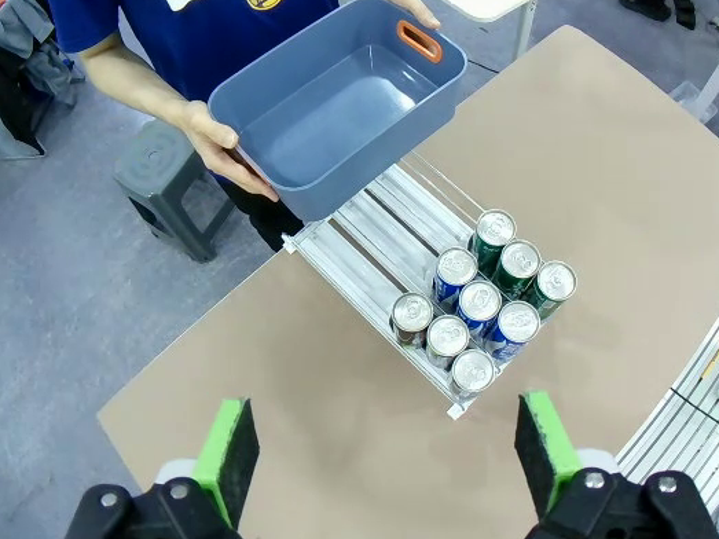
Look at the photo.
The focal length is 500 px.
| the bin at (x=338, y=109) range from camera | 64 centimeters. |
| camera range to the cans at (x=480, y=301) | 59 centimeters. |
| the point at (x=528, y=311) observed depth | 58 centimeters. |
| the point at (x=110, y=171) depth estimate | 200 centimeters. |
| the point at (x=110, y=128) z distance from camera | 208 centimeters. |
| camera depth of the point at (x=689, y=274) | 70 centimeters. |
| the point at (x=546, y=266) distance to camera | 59 centimeters. |
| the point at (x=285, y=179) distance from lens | 61 centimeters. |
